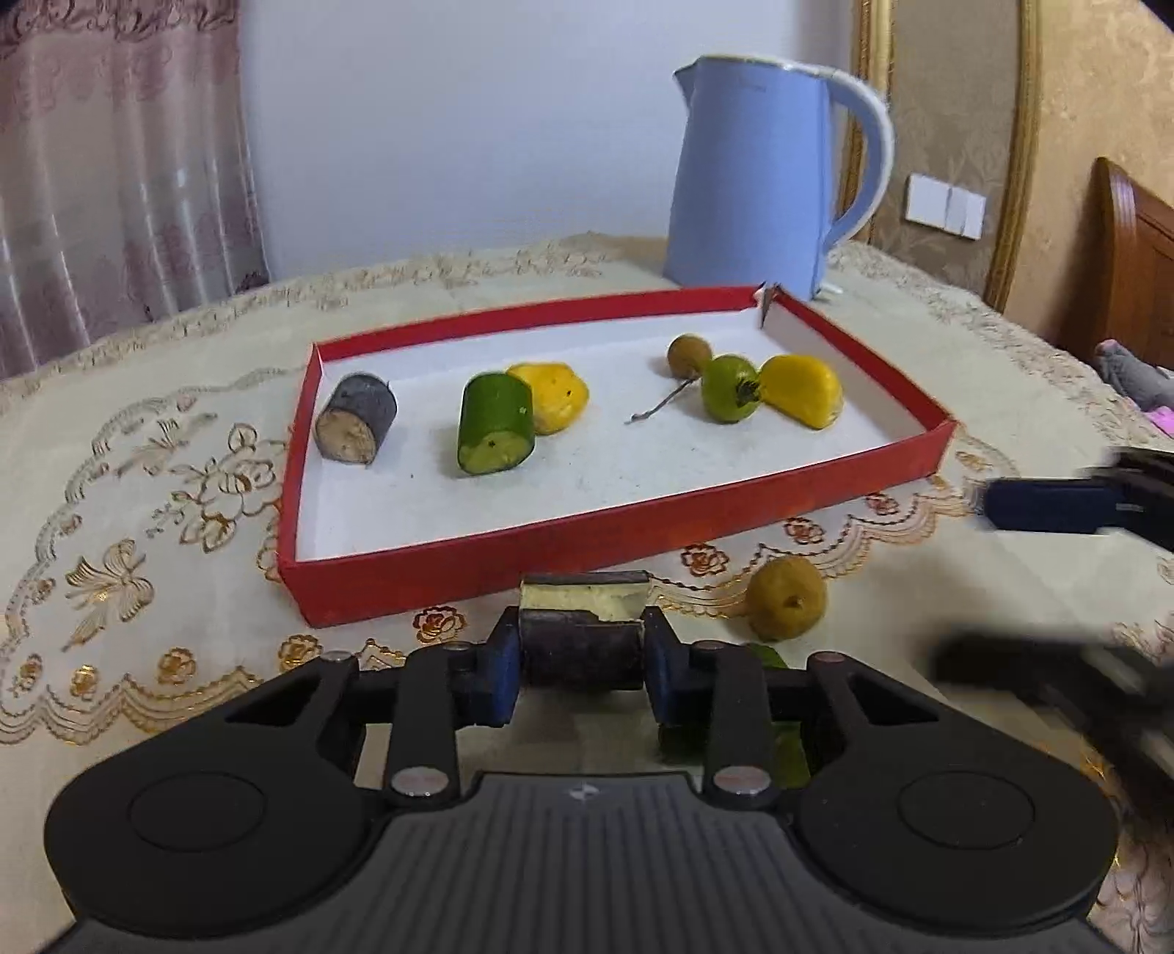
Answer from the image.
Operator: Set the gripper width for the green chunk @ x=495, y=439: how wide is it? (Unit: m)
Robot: ~0.031 meters.
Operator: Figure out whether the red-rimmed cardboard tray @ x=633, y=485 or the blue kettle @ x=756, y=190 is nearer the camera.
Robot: The red-rimmed cardboard tray.
